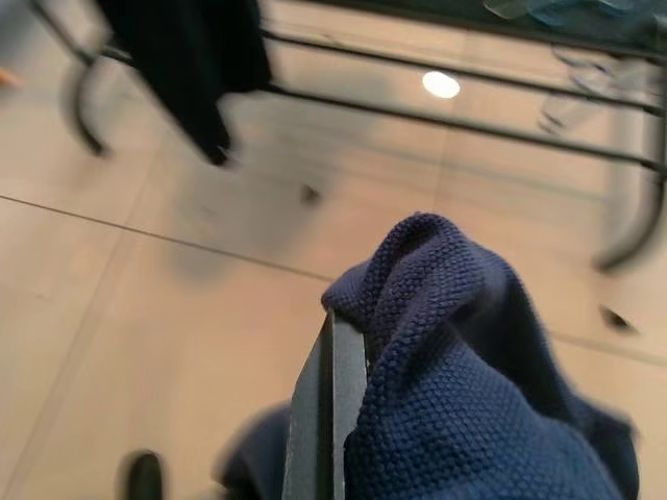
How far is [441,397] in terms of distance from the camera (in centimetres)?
6.3

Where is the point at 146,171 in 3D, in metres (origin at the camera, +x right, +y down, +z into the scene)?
(-0.386, -0.148, 0.875)

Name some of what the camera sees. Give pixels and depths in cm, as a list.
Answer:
- navy sweater (469,384): 6.5 cm

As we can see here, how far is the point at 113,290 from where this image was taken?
78.4cm

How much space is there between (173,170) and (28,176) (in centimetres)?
31.1

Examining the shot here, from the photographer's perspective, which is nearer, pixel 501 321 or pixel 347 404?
pixel 347 404

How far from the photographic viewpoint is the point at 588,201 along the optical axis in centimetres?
81.4

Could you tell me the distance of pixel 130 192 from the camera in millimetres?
862

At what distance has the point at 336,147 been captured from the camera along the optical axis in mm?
867

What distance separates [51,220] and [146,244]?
20.9cm

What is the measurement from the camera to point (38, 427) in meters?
0.70

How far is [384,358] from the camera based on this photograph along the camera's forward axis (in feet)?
0.22

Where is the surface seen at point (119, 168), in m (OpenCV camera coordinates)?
(-0.446, -0.156, 0.882)

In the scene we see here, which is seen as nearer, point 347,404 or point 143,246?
point 347,404

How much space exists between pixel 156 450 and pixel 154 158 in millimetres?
555

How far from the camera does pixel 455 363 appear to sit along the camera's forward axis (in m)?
0.07

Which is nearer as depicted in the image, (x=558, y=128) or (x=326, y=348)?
(x=326, y=348)

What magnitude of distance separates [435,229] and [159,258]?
0.81 m
